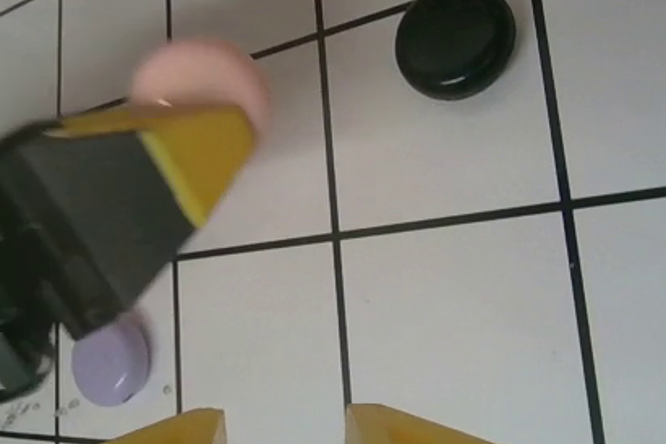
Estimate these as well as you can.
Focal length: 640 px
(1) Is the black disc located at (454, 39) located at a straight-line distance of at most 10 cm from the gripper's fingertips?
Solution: nope
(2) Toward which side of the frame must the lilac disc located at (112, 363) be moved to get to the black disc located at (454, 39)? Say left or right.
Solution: right
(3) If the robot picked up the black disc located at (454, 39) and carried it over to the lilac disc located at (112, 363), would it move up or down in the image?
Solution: down
